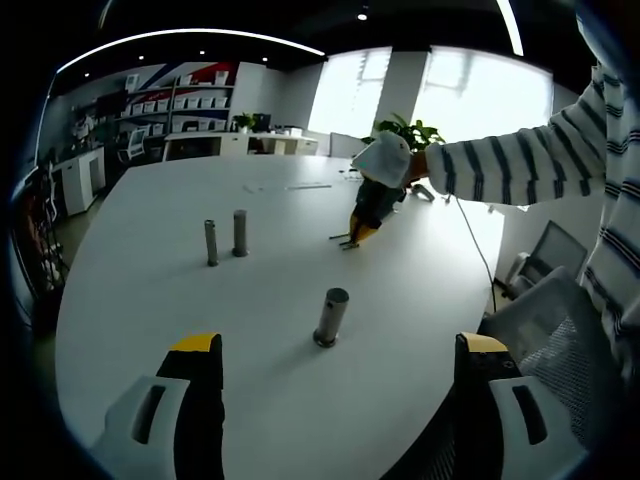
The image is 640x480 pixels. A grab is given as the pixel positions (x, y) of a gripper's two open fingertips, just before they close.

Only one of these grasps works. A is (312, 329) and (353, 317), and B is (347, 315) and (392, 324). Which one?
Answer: A

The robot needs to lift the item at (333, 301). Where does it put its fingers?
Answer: [[309, 311], [352, 325]]

